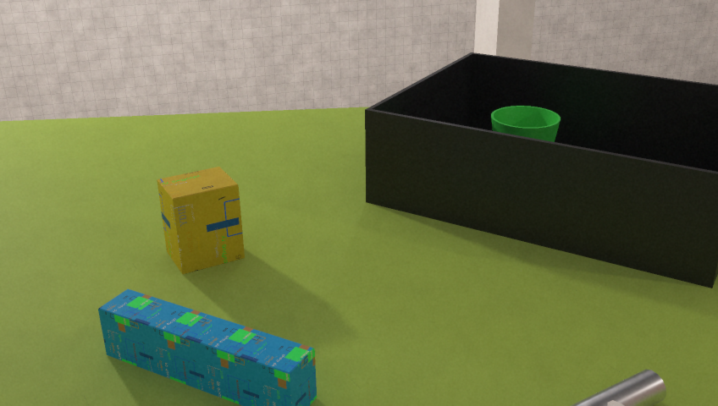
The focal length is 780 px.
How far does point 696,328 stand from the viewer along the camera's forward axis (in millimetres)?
710

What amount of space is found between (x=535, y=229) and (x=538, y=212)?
0.069ft

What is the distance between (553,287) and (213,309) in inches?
13.19

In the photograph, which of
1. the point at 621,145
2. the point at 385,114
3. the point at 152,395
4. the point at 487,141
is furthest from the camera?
the point at 621,145

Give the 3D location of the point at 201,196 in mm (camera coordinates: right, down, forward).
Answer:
(-159, -6, 787)

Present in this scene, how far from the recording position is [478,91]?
115.2 centimetres

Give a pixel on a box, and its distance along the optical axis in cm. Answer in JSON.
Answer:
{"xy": [208, 352], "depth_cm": 61.6}

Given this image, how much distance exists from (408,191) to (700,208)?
1.054 ft

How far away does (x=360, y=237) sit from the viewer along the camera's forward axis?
0.880 meters

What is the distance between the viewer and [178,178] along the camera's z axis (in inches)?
32.15

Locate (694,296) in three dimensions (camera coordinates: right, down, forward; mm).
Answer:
(327, 91, 759)

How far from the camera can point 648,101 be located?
1028 mm

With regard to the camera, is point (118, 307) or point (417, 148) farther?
point (417, 148)

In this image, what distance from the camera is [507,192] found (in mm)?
853

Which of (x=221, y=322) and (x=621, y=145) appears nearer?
(x=221, y=322)

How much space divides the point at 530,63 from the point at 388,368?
58.7 cm

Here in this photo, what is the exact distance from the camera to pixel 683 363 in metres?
0.664

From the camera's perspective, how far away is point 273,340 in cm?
61.8
